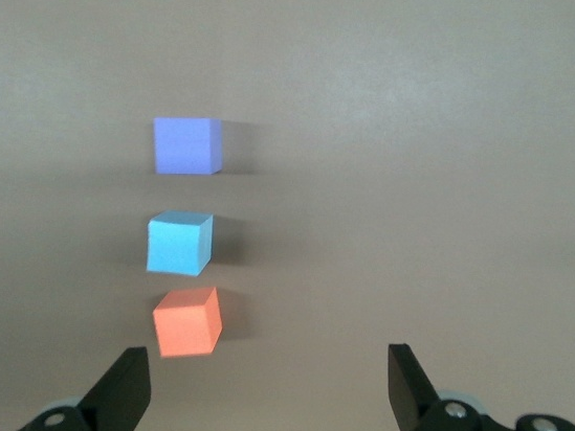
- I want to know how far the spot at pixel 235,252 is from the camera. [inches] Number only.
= 20.5
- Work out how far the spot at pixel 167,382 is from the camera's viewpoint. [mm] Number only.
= 564
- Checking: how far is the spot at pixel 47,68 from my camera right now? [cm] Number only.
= 47.9
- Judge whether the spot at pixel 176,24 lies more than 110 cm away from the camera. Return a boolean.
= false
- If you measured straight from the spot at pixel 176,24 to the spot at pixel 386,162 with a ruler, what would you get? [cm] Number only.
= 29.4
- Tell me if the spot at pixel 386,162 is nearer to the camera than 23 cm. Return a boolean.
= false
